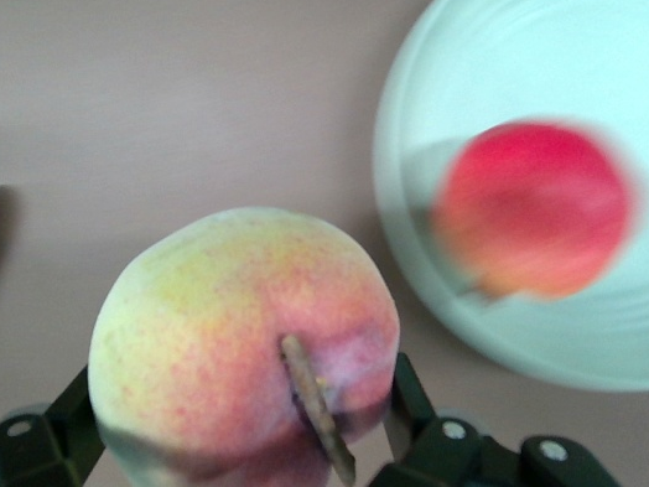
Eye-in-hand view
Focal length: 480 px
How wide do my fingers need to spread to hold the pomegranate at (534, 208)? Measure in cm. 7.4 cm or so.
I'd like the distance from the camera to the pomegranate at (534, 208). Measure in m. That's 0.189 m.
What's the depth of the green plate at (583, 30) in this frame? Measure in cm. Approximately 24.3 cm.
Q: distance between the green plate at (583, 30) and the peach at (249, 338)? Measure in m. Just about 0.241 m.
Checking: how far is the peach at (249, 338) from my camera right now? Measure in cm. I'd estimate 10.2 cm.
